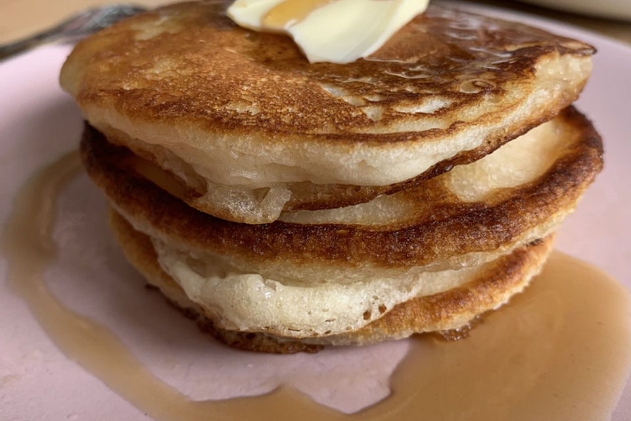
From this vantage point, how far off is pixel (479,321)? Answer in meters. Format: JSON
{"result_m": 0.196}
From this vantage point, how far off is the bottom pancake near (379,329)? Answer in meters. Format: JSON
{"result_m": 0.186}
From this vantage point, how far off is pixel (553,347)? Answer in meters. Format: JSON
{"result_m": 0.188}
From this vantage point, how far off is pixel (611,140)? Answer in meters. Format: JSON
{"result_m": 0.253}
From this vantage point, how far off is pixel (225,141)? Answer in meters. Format: JSON
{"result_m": 0.164}
